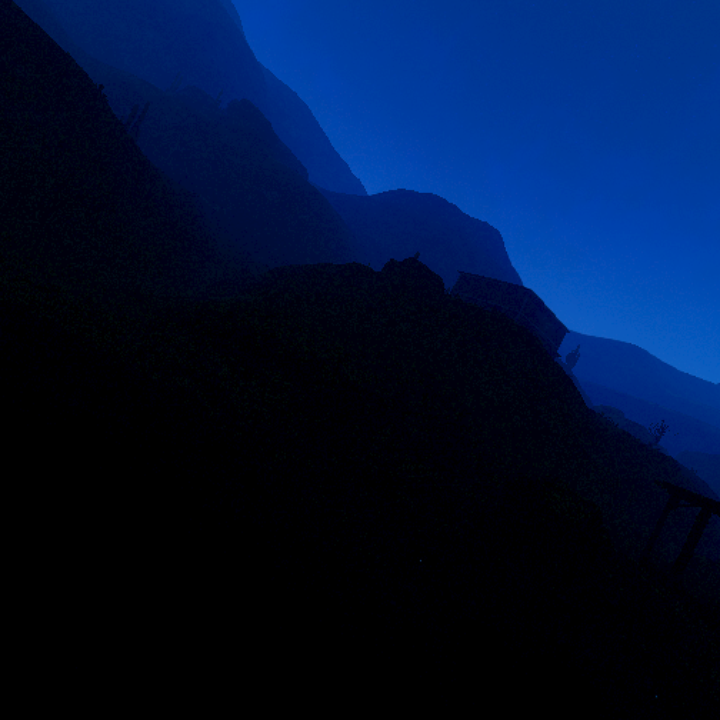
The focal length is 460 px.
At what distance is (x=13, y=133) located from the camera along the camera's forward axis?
19.9 m

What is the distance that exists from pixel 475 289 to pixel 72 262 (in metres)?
34.0

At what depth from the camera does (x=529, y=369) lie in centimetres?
2379

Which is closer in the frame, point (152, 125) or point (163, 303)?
point (163, 303)

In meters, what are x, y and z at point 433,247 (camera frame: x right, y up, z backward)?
(12.79, 19.68, -77.89)

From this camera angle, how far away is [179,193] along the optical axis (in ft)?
127

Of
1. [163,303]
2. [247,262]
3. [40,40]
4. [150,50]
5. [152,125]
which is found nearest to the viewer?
[163,303]

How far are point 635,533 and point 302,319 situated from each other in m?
20.3

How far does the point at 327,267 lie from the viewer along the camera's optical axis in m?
29.7

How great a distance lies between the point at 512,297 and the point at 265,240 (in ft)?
92.4

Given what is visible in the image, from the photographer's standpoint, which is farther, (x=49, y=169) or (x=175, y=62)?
(x=175, y=62)

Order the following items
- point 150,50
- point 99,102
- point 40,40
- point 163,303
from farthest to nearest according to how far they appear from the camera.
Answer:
point 150,50
point 99,102
point 40,40
point 163,303

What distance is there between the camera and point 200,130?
5408cm

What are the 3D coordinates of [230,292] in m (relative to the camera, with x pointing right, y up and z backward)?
(-8.38, 4.53, -29.59)

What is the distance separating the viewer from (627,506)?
24.4 metres

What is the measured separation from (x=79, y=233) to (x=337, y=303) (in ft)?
42.2

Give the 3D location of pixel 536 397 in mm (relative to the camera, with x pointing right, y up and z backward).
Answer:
(8867, -1803, -22983)

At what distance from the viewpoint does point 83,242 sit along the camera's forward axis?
21.6 meters

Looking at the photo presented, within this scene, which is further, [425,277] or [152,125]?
[152,125]

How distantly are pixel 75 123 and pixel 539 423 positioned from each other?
27.6m

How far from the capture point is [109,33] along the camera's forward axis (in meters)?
67.4

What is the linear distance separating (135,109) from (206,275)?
60.4 feet

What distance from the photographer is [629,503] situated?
24.6 meters
